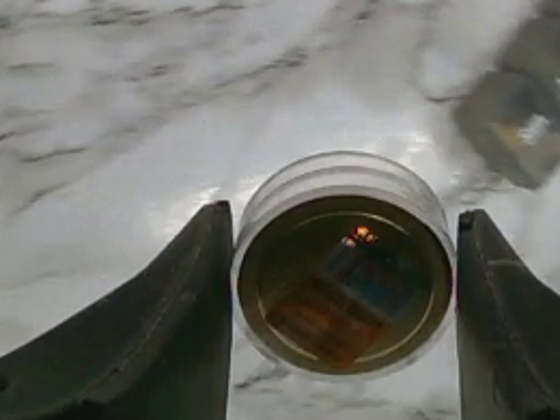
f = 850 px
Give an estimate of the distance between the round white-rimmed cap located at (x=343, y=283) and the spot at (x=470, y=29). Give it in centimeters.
Roughly 19 cm in a straight line.
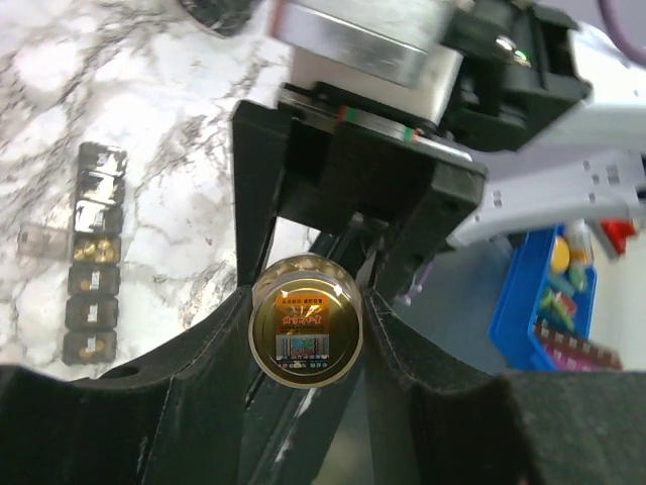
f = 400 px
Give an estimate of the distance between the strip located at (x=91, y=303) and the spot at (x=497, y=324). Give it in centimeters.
Roughly 67 cm in a straight line.
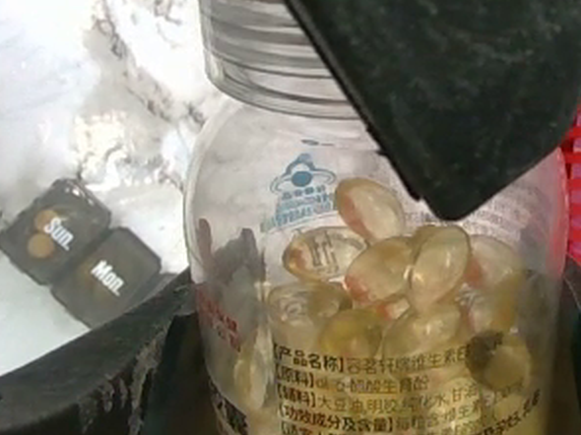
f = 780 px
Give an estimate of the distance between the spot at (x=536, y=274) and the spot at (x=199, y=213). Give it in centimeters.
Roughly 4 cm in a straight line.
